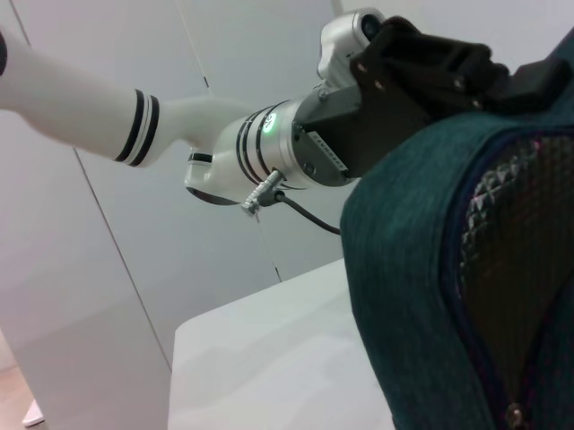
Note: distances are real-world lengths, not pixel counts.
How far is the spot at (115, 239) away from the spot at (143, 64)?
0.44 metres

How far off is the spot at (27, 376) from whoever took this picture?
1.42 metres

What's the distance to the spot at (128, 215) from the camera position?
1.36 metres

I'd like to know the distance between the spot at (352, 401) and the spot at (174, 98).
1.03 metres

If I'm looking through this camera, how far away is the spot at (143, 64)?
1.27 metres

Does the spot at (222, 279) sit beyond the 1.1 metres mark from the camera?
Yes

